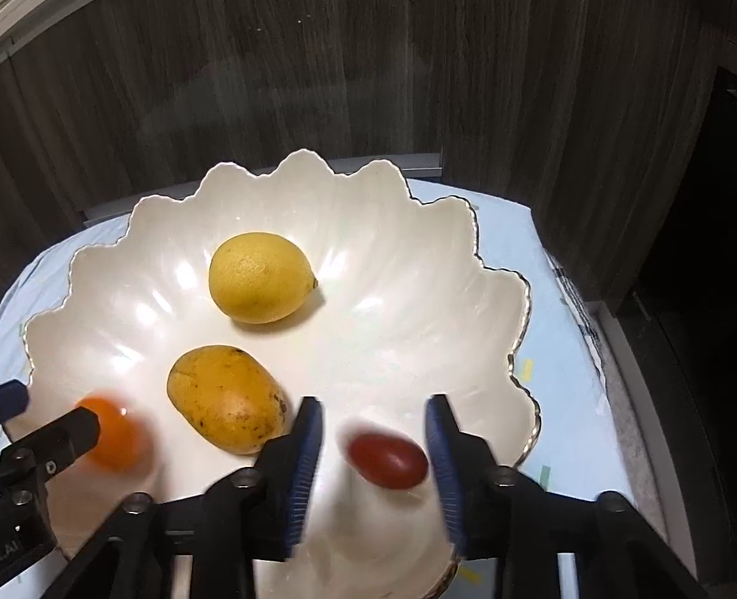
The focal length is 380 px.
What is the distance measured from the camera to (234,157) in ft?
1.513

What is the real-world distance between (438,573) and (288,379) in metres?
0.141

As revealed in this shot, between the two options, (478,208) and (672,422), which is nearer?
(478,208)

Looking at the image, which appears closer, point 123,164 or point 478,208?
point 478,208

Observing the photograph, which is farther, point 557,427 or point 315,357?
point 315,357

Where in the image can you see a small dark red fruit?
(387, 459)

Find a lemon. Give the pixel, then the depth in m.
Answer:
(260, 278), 0.197 m

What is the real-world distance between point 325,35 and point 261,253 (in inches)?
12.19

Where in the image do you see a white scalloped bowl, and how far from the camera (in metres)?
(417, 290), 0.214 metres

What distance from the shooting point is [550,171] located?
487 mm

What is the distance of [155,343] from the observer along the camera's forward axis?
228mm

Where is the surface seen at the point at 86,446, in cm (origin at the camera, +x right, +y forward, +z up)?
(-12.0, 11.7, -6.1)

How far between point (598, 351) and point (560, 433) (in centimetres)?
7.0

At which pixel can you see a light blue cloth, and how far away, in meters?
(562, 436), 0.167 meters

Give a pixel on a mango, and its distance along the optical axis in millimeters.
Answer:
(226,399), 161 millimeters

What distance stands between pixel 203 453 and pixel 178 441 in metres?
0.019

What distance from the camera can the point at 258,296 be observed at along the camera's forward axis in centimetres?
19.9

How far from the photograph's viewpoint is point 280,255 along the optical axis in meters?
0.203

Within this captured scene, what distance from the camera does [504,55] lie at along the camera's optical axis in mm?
361

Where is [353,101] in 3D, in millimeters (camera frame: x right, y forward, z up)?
(-19, 414, 242)

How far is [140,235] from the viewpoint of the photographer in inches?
9.24

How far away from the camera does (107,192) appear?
1.540 ft

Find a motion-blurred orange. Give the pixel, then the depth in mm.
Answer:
(115, 439), 149 mm
